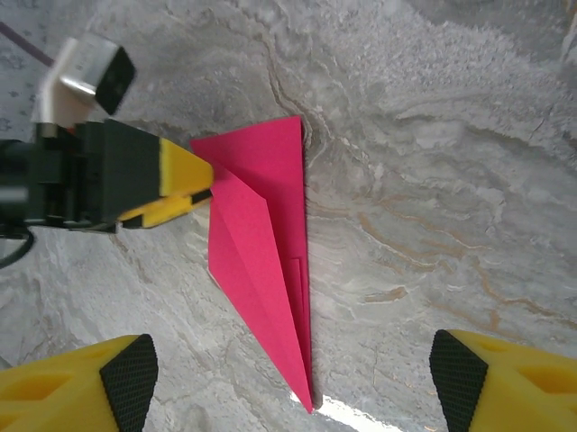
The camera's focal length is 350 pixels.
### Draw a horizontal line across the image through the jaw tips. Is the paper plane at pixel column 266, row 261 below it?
no

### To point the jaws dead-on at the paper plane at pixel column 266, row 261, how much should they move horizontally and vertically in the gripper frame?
1.6 cm to the left, 5.3 cm down

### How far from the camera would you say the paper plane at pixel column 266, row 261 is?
23.1 cm

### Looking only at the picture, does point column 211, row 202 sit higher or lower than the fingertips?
higher

